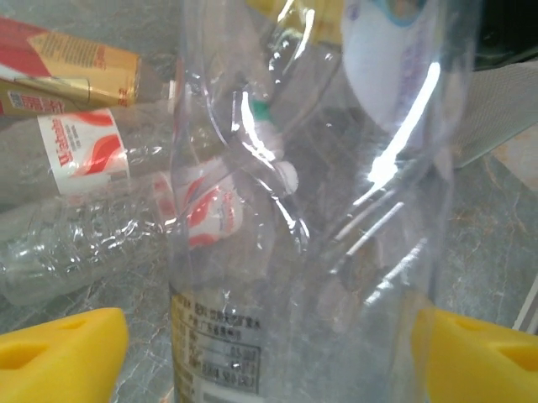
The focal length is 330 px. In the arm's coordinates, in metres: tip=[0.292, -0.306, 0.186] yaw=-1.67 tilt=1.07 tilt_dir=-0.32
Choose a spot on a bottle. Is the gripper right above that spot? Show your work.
Bottle: at (71, 153)
Spot straight below the gripper: (182, 377)
Error right in the image ≈ -0.101 m
Error up in the image ≈ 0.128 m
Image right, in the arm's axes = (cos(yaw), sin(yaw)) = (cos(-1.67), sin(-1.67)) = (-0.099, -0.995)
Image up, in the arm's axes = (-sin(yaw), cos(yaw)) = (0.995, -0.099)
Move = error right · image right + error up · image up = -0.101 · (-0.099, -0.995) + 0.128 · (0.995, -0.099) = (0.137, 0.088) m
Target = tip + move = (0.292, -0.306) + (0.137, 0.088) = (0.429, -0.218) m
Distance to move = √(0.137² + 0.088²) = 0.163 m
Lined up (within 0.02 m)? 0.163 ≥ 0.02, so no
